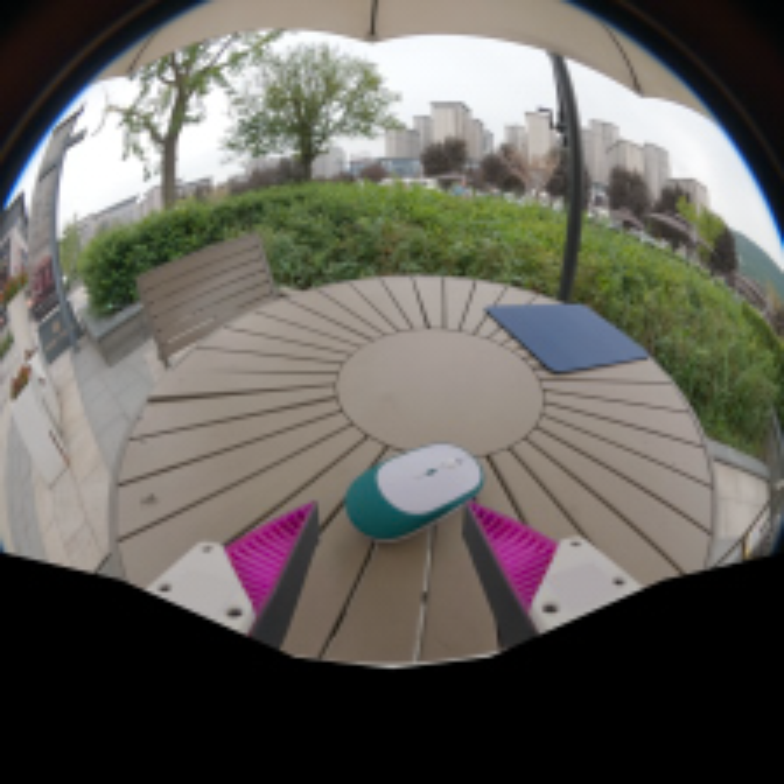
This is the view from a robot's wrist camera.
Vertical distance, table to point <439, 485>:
0.025 m
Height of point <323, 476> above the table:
0.000 m
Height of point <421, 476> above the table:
0.027 m
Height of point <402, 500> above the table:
0.028 m
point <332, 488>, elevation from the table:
0.000 m
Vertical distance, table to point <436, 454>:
0.025 m
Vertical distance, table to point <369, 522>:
0.021 m
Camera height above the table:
0.199 m
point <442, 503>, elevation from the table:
0.024 m
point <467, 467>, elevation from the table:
0.022 m
